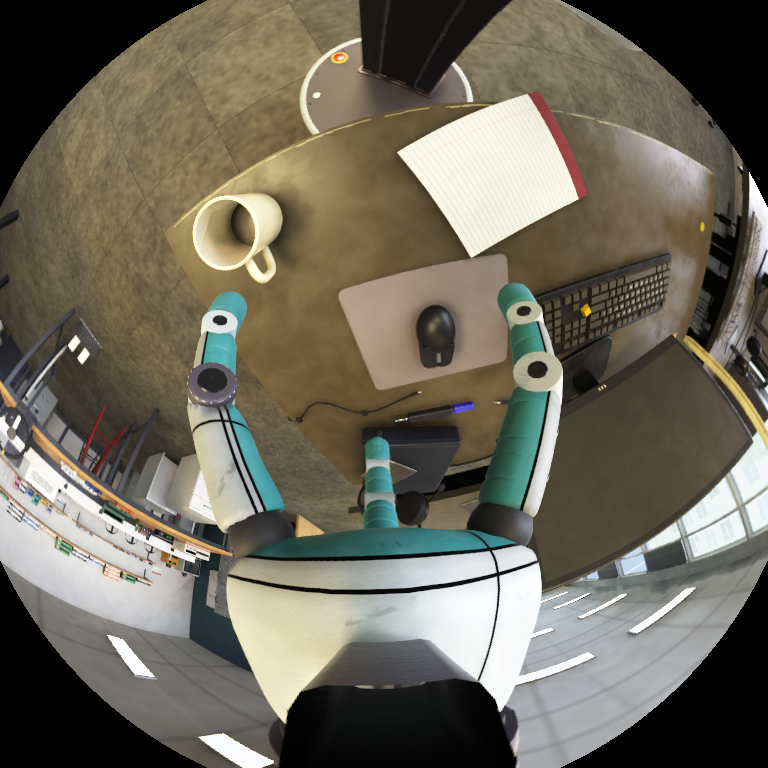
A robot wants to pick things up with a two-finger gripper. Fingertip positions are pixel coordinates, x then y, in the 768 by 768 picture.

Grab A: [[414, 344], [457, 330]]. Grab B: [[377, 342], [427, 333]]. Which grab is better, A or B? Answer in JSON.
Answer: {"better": "A", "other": "finger_hits_object"}

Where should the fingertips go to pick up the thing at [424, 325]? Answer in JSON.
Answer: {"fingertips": [[410, 341], [459, 333]]}

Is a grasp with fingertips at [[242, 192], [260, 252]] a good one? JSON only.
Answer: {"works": true}

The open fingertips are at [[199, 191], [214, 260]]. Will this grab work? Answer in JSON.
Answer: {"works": false, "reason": "slips"}

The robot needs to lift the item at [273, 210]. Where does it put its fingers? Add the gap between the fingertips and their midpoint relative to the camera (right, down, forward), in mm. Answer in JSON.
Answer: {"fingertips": [[247, 190], [265, 250]], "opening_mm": 90, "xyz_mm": [-165, -211, 252]}

